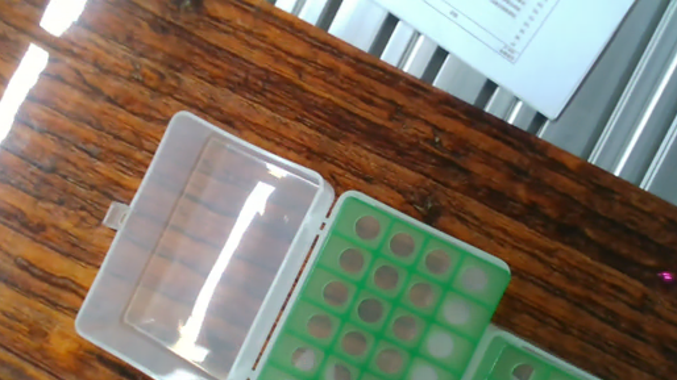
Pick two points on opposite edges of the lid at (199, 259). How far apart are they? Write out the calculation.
Physical span: about 16.6 cm
Edges: (145, 371), (255, 147)
Span in the image = sqrt((255 - 145)^2 + (371 - 147)^2) = 250 px
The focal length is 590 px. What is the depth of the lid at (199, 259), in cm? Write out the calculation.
Depth = focal length * physical span / span in the image = 590 * 16.6 / 250 = 39.2 cm
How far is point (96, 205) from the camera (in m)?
0.408
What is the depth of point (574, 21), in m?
0.400
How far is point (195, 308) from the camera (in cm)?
40.6
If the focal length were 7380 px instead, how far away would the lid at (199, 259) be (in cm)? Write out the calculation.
Depth = focal length * physical span / span in the image = 7380 * 16.6 / 250 = 490.0 cm
